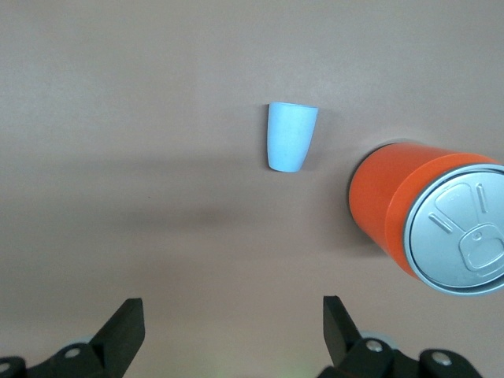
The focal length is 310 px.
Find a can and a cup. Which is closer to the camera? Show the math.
Can: at (428, 202), depth ~ 34.8 cm
Cup: at (291, 121), depth ~ 45.6 cm
Comparison: 34.8 < 45.6
Closer to the camera: can
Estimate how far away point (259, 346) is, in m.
0.63
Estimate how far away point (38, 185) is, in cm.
55.7
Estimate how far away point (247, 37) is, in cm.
49.6
